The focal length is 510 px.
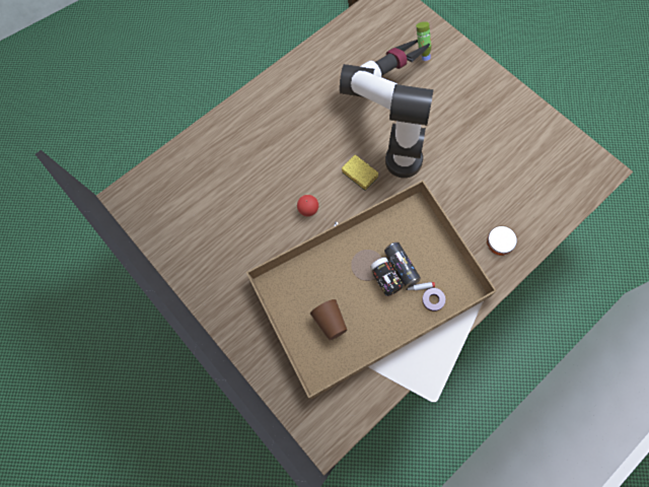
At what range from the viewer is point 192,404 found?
2099 millimetres

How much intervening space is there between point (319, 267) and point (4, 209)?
68.53 inches

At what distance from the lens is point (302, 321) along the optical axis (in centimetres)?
150.7

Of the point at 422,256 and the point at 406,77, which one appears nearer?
the point at 422,256

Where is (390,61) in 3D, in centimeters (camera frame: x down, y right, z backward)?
(-58.6, 21.5, -163.0)

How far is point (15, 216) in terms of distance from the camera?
8.023ft

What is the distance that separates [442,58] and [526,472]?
133.9cm

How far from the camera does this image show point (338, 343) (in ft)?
4.845

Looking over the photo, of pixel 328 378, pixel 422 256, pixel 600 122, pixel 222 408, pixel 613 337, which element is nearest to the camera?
pixel 328 378

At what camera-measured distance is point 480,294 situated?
148.7 cm

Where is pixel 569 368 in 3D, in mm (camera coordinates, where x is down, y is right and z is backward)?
(455, 889, -1797)

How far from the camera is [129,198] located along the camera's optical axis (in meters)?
1.690

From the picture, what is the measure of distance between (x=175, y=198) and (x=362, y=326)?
73.1 centimetres

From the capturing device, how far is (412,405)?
2.022m

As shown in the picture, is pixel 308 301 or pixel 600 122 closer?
pixel 308 301

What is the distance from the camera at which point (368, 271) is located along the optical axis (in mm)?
1535

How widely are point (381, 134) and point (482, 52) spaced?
1.595ft
